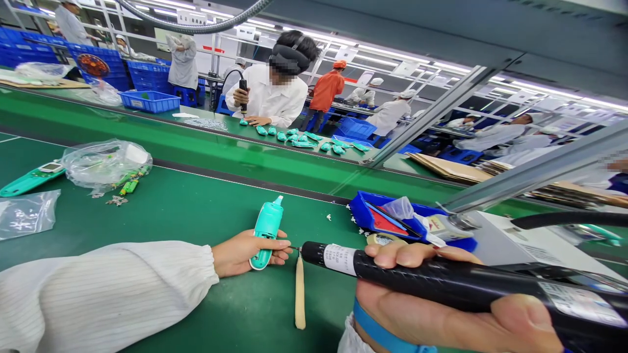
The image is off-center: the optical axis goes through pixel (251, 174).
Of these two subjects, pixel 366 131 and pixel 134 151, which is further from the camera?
pixel 366 131

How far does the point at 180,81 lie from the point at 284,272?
3.282 meters

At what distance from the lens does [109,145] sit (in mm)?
364

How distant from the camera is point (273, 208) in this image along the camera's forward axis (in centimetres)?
28.0

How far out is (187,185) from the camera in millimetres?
369

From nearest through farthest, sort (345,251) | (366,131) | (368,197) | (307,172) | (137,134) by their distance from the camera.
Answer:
(345,251), (368,197), (137,134), (307,172), (366,131)

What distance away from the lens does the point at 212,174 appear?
419mm

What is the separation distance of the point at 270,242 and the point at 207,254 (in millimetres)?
90

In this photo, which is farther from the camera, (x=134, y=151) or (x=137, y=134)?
(x=137, y=134)

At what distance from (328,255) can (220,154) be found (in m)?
0.857

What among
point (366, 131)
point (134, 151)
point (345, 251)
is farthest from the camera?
point (366, 131)

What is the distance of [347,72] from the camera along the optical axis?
2.595 m

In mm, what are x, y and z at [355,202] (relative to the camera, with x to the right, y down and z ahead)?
(262, 93, 389)

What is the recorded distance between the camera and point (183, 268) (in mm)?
176

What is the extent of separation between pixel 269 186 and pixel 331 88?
3240 mm

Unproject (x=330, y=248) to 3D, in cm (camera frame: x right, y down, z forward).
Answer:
(9.5, 11.6, 18.4)

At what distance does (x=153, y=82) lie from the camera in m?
2.285

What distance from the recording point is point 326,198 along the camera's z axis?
0.423 meters

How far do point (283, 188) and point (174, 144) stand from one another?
64.2 centimetres

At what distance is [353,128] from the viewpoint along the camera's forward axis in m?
2.683

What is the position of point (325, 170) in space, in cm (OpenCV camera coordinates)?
(38.9, -2.7, 81.0)

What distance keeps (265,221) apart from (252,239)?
4.9 centimetres
